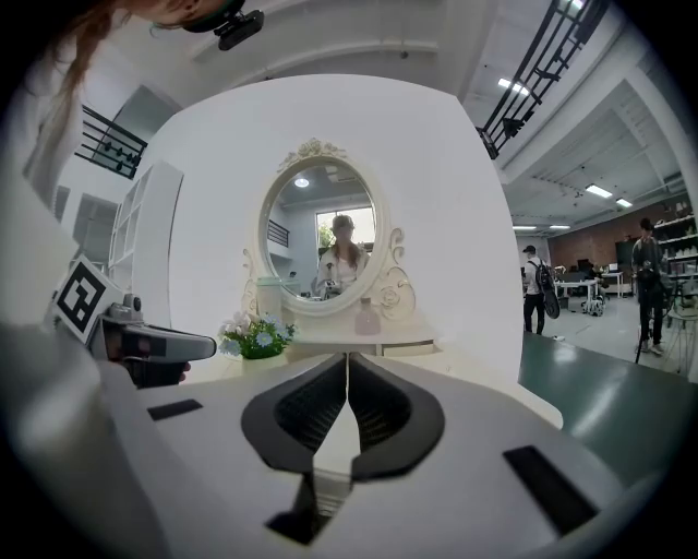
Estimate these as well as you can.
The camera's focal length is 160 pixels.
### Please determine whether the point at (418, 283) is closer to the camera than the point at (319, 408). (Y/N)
N

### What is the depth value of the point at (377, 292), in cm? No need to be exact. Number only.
52

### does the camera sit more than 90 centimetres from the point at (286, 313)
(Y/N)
N

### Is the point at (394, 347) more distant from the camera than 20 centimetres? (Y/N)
Y

